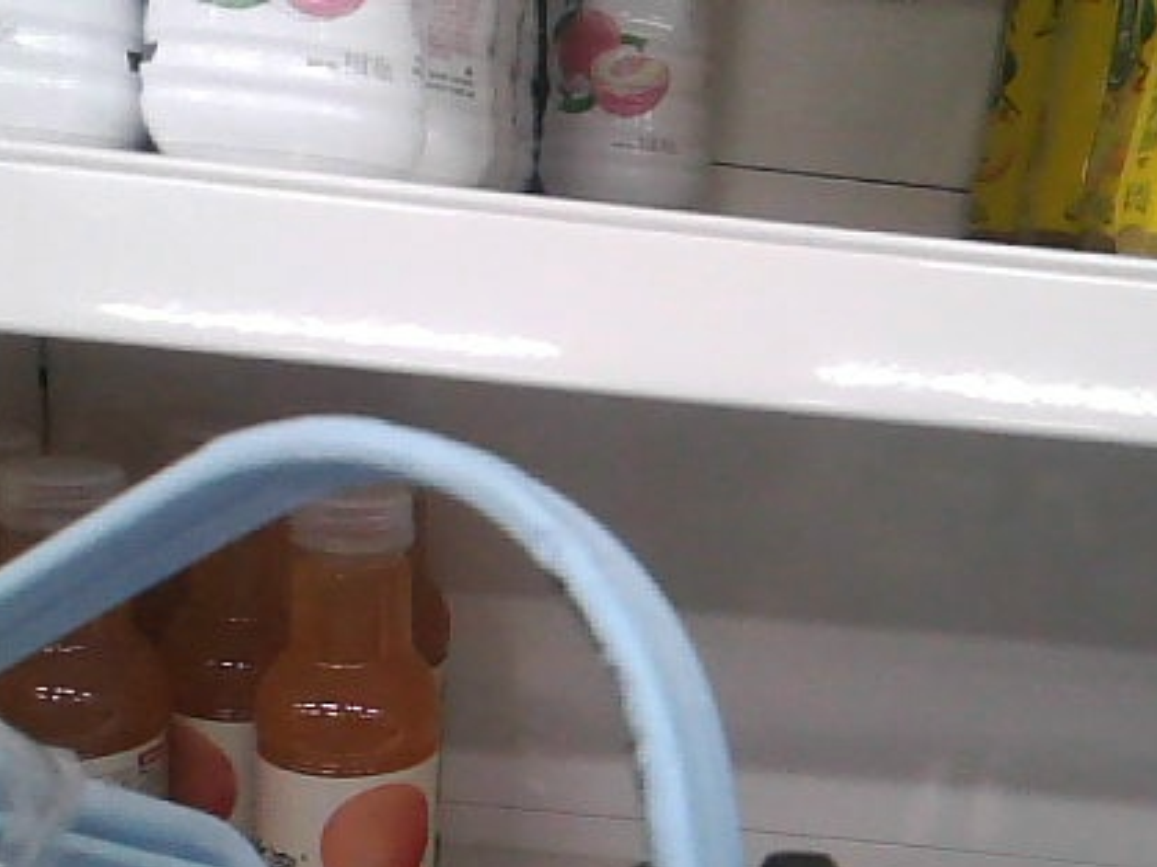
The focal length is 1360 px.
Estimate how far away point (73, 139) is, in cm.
28.2
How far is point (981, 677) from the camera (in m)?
0.637
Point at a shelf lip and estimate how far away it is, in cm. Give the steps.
Position in the image: (31, 241)
Edge pixels: (754, 410), (774, 221)
Apparent size = sqrt((774 - 754)^2 + (410 - 221)^2) = 190 px
Physical size: about 3.3 cm
Depth = focal length * physical size / apparent size = 1360 * 3.3 / 190 = 23.6 cm
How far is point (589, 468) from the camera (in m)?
0.611
